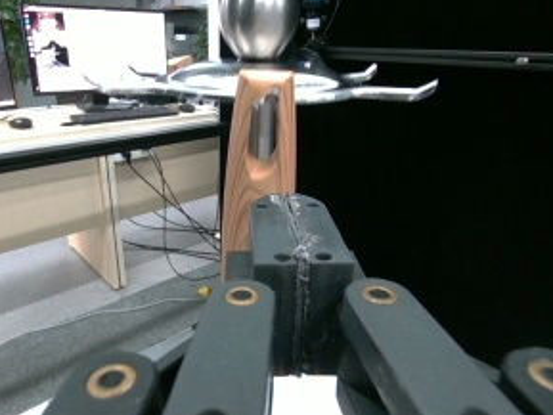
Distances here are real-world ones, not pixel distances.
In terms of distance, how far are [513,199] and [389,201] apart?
1.147ft

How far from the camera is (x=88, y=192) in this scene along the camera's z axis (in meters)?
1.547

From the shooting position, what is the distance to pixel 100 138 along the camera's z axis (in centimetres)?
107.5

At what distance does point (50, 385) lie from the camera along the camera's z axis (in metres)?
1.268

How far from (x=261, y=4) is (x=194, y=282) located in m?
1.802

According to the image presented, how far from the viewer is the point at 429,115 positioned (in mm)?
1193

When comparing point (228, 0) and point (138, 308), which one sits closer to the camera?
point (228, 0)

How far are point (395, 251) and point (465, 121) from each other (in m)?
0.461

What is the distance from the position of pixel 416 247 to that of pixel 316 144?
0.482m

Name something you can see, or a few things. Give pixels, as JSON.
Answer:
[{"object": "handle", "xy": [259, 155]}]

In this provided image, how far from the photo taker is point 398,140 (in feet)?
4.169

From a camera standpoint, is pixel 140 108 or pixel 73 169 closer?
pixel 73 169

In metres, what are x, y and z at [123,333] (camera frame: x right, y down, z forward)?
(-0.572, 0.472, 1.518)

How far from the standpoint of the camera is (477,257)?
119.8 cm

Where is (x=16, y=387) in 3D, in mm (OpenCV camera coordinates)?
(-815, 565, 1247)

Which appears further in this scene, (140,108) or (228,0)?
(140,108)

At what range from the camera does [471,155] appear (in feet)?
3.756

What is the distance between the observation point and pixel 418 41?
1.168m
